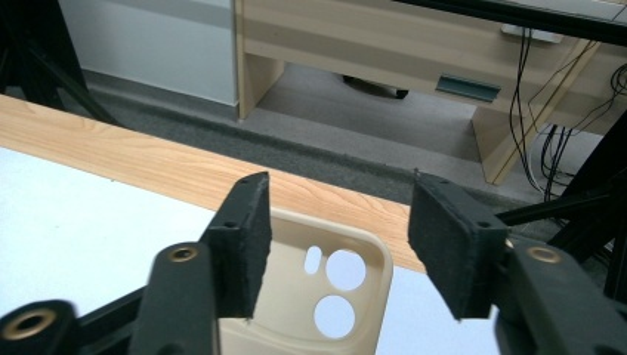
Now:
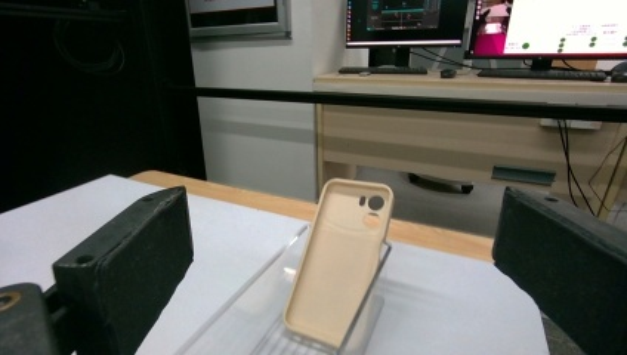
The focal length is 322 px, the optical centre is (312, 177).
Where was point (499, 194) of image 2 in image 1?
[431, 101]
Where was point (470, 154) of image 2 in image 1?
[419, 60]
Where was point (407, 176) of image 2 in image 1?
[341, 76]
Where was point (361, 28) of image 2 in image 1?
out of view
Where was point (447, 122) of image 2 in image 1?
[399, 15]
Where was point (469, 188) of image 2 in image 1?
[404, 93]
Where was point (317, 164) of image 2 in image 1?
[236, 57]
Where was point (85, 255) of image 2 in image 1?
on the gripper
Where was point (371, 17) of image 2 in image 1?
out of view
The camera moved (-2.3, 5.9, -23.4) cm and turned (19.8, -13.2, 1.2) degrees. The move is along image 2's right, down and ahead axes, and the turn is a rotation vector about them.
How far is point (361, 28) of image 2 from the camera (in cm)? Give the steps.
Match in image 1: out of view, so can't triangulate
Estimated depth ≈ 173.0 cm
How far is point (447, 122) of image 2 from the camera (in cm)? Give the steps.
Match in image 1: (399, 15)
Lens distortion: small
Without the rotation = (399, 15) rotated by (-19.8, 13.2, -1.2) degrees = (469, 128)
Parallax in x = 469 − 447 = 22 px
Pixels from centre = 469 − 312 = 157 px
Depth = (focal length × move right − pixels from centre × move ahead) ÷ parallax = (322 × (-2.3) − 157 × (-23.4)) ÷ 22 = (-740.6 − (-3673.8)) ÷ 22 = 2933.2 ÷ 22 = 133.3 cm
